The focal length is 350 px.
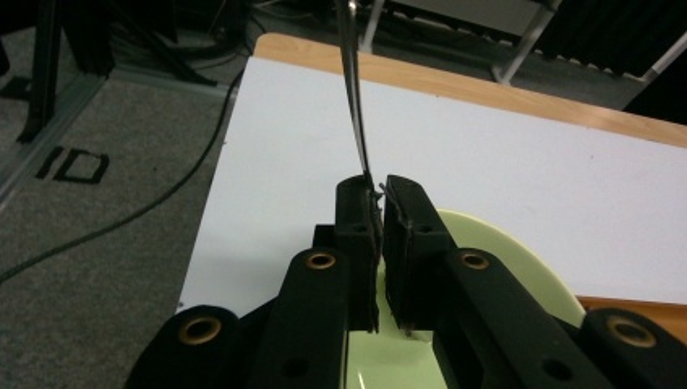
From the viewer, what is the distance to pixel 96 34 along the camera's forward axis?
1037 mm

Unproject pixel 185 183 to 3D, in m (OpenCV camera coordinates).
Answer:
(-0.428, -0.028, 0.958)

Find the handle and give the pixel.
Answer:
(354, 98)

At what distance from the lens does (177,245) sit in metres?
0.847

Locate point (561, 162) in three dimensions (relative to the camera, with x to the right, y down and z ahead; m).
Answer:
(0.223, -0.032, 0.354)

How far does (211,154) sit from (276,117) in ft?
2.729

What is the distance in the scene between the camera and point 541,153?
0.357 m

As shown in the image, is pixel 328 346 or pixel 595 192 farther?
pixel 595 192

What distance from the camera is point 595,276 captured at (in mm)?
264

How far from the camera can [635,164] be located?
0.391 metres

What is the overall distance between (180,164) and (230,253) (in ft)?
2.903

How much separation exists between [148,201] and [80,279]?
0.230 m

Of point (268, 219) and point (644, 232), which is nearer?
point (268, 219)

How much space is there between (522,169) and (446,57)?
1.638 m

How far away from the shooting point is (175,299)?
77.3 centimetres

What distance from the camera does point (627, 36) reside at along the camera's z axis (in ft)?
6.748

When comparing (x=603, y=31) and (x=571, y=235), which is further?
(x=603, y=31)

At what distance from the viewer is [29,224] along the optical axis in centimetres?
79.2
